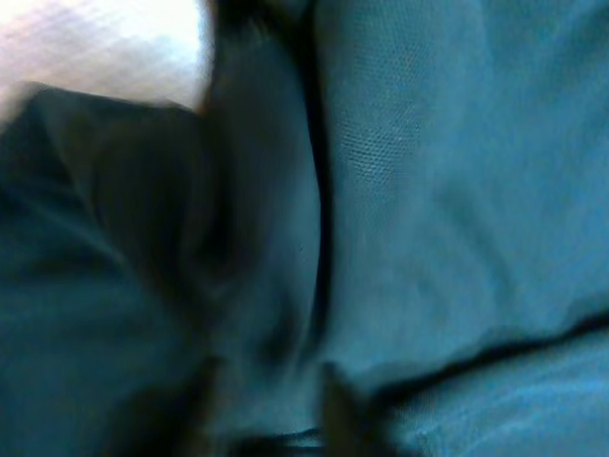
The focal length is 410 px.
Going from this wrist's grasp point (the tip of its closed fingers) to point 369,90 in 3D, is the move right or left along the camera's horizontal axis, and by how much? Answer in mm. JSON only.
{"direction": "right", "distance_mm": 28}

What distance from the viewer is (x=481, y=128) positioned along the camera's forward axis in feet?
0.516

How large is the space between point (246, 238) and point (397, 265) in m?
0.062

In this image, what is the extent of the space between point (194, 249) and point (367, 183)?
0.208 ft

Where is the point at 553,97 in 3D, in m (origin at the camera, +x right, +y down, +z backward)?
(0.094, -0.050, -0.162)

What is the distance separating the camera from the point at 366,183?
0.142 meters

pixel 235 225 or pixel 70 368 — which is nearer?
pixel 235 225

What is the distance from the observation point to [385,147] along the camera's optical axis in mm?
139

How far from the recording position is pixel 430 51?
132 millimetres

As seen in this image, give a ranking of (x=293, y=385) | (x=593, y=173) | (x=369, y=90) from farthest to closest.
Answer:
(x=593, y=173)
(x=293, y=385)
(x=369, y=90)

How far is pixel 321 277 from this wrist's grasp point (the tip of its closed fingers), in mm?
61

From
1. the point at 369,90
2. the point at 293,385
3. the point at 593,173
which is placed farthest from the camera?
the point at 593,173

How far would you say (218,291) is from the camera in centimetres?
14.3

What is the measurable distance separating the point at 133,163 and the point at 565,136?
0.164 m

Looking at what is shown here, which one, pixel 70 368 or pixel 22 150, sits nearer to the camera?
pixel 22 150

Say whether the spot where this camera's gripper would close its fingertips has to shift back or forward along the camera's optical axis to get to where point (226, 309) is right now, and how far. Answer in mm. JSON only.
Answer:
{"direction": "forward", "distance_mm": 49}

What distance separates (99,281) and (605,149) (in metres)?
0.207

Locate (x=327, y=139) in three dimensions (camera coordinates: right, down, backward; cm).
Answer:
(0.7, -2.9, -13.5)

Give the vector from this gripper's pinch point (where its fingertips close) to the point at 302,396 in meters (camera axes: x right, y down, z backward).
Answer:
(0.007, 0.032, -0.068)

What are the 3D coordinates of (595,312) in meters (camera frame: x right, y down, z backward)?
(0.140, 0.041, -0.208)

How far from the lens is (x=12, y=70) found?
0.129 meters

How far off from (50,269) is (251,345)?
0.265 feet

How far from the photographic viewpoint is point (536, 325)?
0.201 metres

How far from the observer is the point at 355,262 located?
0.501 ft

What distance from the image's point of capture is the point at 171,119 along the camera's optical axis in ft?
0.448

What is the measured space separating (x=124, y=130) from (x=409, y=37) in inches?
3.78

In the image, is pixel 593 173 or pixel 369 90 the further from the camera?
pixel 593 173
